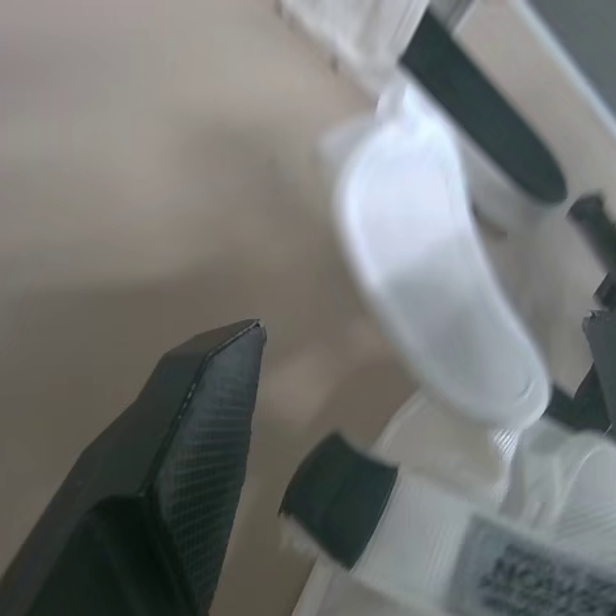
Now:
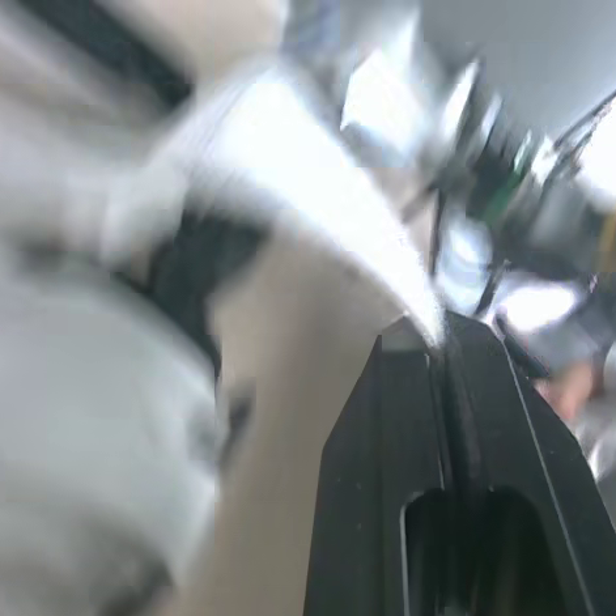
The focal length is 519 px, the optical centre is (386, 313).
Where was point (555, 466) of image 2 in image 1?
on the gripper
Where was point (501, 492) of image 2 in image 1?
on the gripper
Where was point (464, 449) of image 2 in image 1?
on the gripper
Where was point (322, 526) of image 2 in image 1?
on the gripper
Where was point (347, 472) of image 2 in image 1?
on the gripper
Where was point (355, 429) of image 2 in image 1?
on the gripper
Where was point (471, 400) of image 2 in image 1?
on the gripper
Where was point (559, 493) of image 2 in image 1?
on the gripper
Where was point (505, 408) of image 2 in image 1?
on the gripper
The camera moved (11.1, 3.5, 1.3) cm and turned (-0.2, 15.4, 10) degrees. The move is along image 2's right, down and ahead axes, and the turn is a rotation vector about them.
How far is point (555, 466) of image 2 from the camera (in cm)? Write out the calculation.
Same point in image 1: it moves with the camera, so can't triangulate
Depth: about 5.9 cm
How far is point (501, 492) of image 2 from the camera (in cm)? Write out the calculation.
Same point in image 1: it moves with the camera, so can't triangulate
Depth: about 5.6 cm
